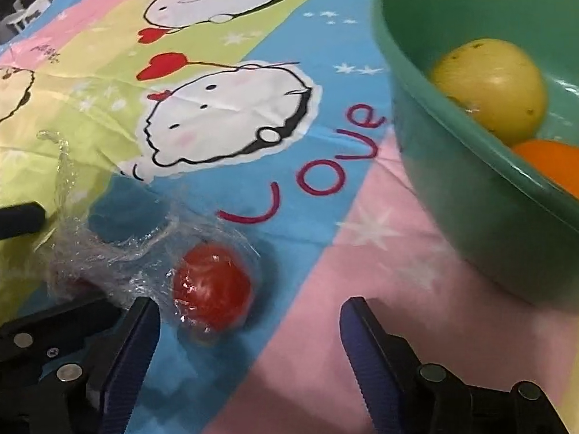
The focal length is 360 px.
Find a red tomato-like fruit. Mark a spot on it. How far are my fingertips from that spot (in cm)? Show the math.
Where the fingertips would meet: pixel (251, 308), depth ≈ 12.9 cm
Red tomato-like fruit: pixel (214, 287), depth ≈ 11.8 cm
Ahead = object depth - fingertip depth = 11.8 - 12.9 = -1.1 cm
Right of the fingertips ≈ -1.3 cm
Down from the fingertips ≈ -1.1 cm
Total distance = √(ahead² + right² + down²) = √((-1.1)² + (-1.3)² + (-1.1)²) = 2.0 cm
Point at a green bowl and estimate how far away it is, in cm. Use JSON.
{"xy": [470, 221], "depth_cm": 10.1}
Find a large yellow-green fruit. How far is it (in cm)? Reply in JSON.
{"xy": [490, 89], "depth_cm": 12.7}
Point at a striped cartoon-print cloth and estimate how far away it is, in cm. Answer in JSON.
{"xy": [263, 8], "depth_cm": 29.1}
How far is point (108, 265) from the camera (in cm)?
13.4
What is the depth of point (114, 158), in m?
0.204
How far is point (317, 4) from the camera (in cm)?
28.2
